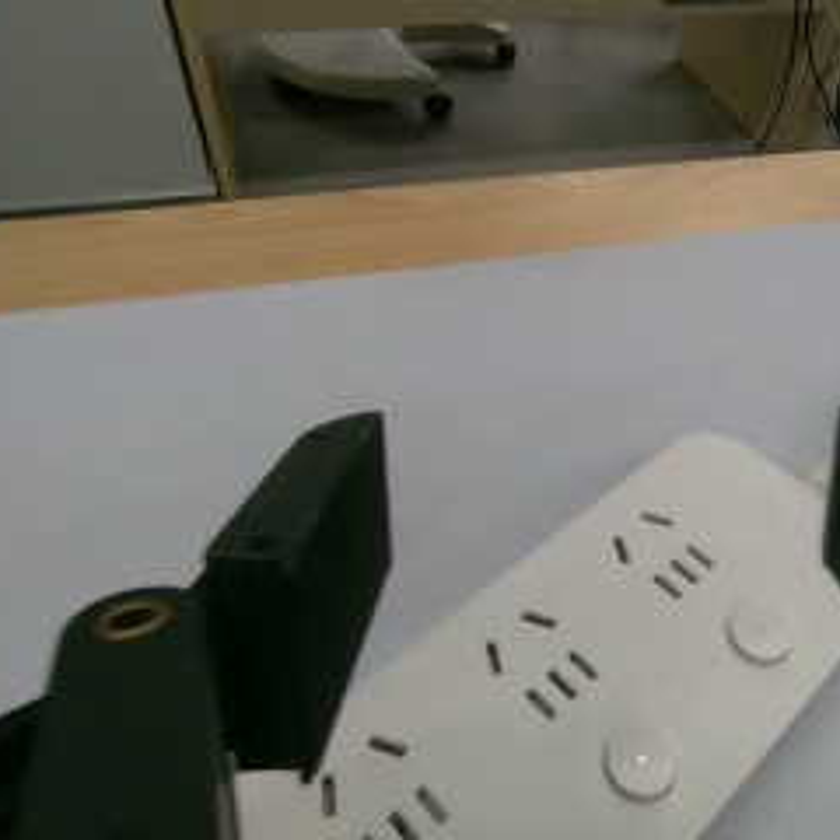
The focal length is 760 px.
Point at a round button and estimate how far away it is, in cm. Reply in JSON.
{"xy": [638, 750], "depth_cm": 15.2}
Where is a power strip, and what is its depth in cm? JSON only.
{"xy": [575, 715], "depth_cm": 15.7}
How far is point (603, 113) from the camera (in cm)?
166.2
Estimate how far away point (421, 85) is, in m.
1.53
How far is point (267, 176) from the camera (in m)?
1.38
